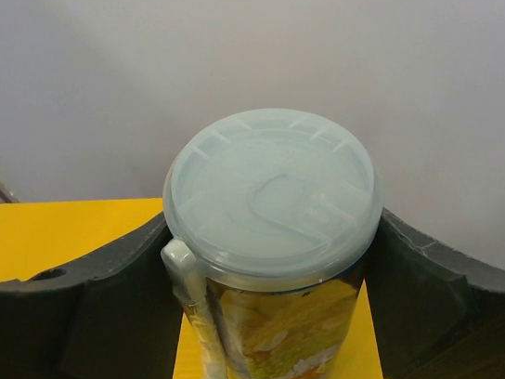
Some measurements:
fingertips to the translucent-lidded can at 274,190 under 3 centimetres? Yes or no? No.
